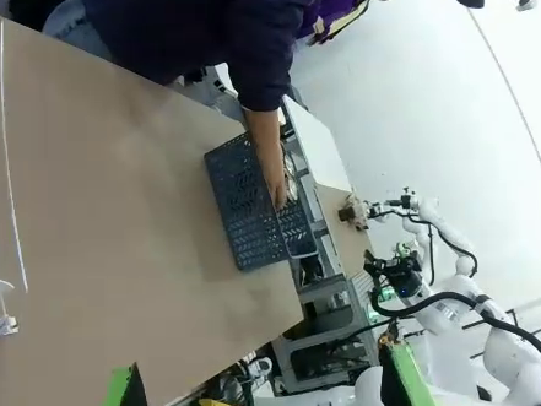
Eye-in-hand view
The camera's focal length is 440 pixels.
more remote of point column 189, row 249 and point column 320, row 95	Point column 320, row 95
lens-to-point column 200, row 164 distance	96.6 centimetres
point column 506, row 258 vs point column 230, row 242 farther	Point column 506, row 258
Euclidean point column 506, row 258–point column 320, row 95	270.0 centimetres
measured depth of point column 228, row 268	92.2 centimetres
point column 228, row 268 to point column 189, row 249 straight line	14.4 centimetres
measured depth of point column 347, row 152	482.1 centimetres
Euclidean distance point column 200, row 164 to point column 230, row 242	18.2 centimetres
